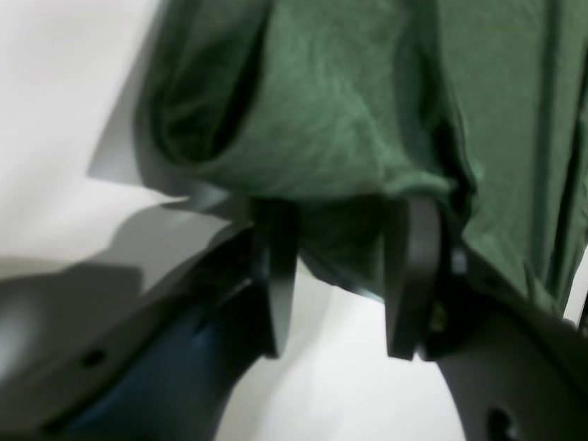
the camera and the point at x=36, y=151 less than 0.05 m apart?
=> No
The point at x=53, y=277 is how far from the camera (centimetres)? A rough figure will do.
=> 10 cm
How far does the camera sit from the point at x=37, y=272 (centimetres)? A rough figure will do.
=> 10 cm
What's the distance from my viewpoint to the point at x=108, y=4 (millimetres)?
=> 100 mm
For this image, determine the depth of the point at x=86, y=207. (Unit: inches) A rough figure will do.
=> 4 in
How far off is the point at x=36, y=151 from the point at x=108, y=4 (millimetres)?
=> 39 mm
